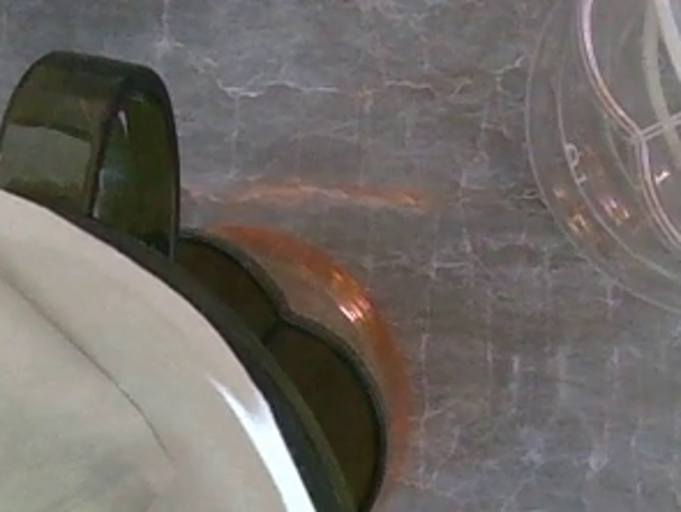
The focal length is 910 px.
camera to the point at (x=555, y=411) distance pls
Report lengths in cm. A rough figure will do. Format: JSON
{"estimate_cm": 26}

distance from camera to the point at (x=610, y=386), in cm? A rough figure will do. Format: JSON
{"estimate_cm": 25}

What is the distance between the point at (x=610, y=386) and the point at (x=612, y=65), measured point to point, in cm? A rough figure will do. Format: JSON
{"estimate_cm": 12}

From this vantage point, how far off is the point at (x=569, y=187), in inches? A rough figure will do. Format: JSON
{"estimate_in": 10}

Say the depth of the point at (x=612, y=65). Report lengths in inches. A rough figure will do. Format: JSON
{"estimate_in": 6}

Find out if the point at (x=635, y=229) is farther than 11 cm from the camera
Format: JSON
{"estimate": true}

